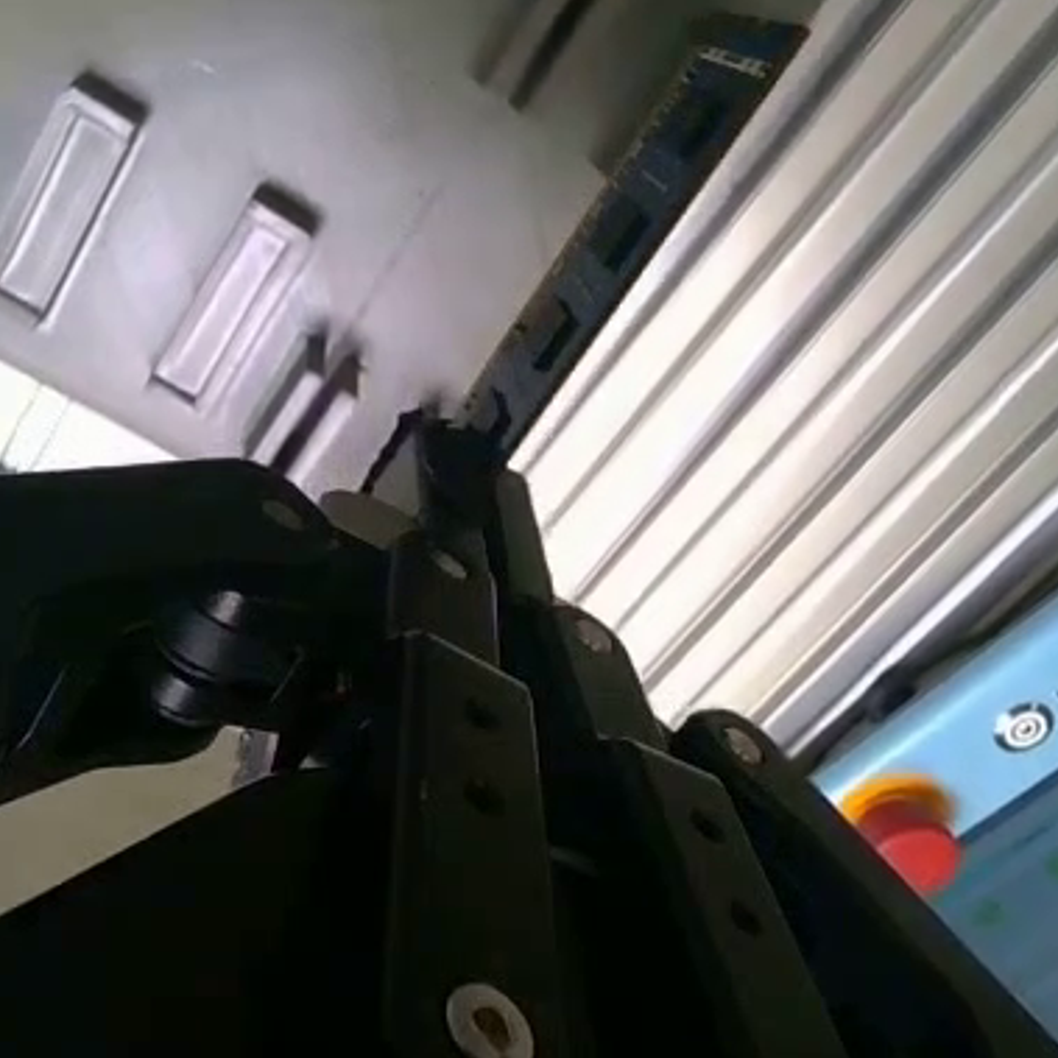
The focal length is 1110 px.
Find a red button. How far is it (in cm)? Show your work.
Pixel: (905, 830)
Opposite edges: (882, 804), (950, 878)
Apparent span = sqrt((950 - 882)^2 + (878 - 804)^2) = 100 px
Real span: about 2.8 cm
Depth = focal length * real span / apparent span = 1110 * 2.8 / 100 = 31.1 cm
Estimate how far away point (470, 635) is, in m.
0.115
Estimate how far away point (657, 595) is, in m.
0.337
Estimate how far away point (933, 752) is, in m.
0.329
